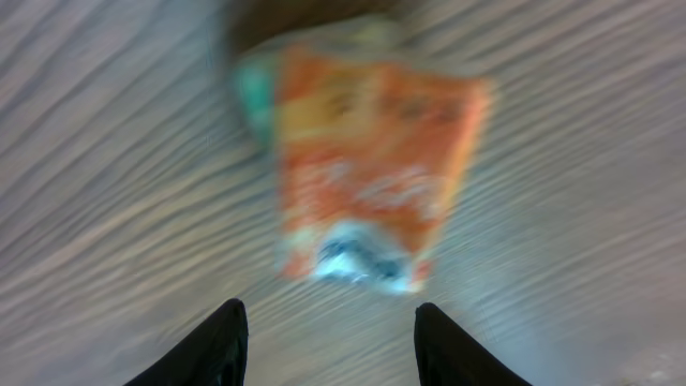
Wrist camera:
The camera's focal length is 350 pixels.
the orange packet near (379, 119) fingertip range: 5.5cm
